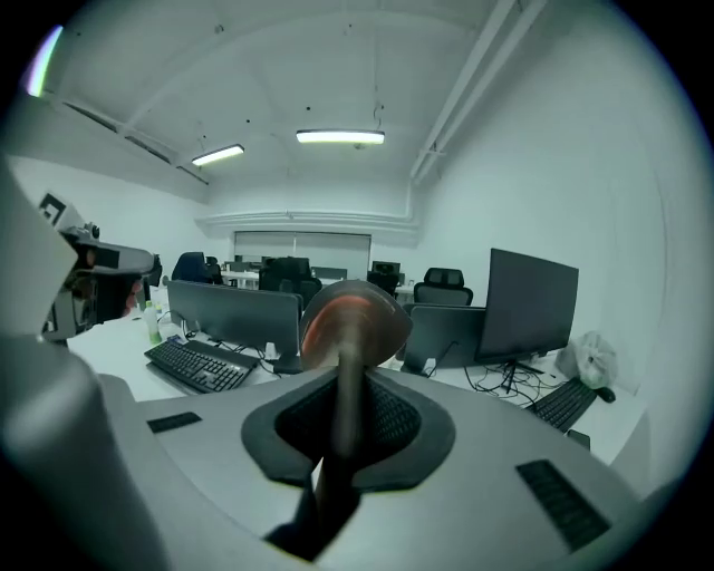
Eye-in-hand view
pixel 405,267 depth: 3.56 m
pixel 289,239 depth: 3.80 m
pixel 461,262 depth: 1.89 m
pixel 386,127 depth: 2.03 m
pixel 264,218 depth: 3.21 m
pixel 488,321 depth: 0.43 m
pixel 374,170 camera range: 3.20 m
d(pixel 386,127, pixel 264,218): 2.86 m
